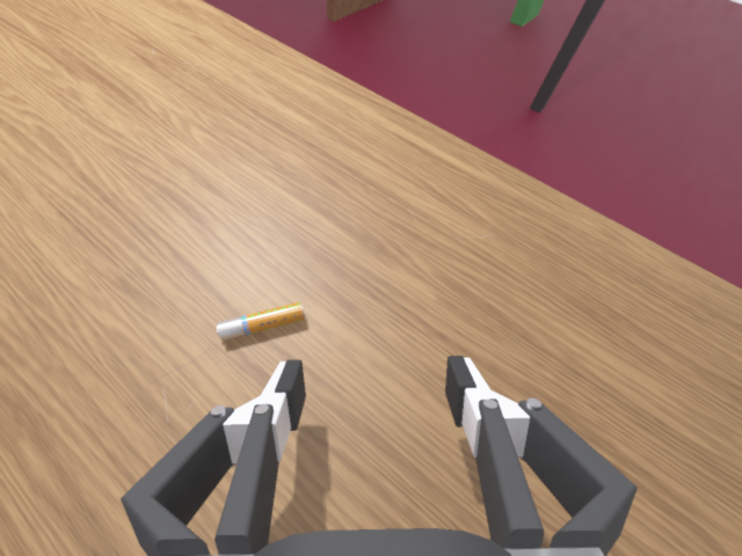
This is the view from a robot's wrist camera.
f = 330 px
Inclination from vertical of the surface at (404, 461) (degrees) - 90 degrees
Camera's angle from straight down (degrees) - 31 degrees
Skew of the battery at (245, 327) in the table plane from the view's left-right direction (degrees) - 19 degrees
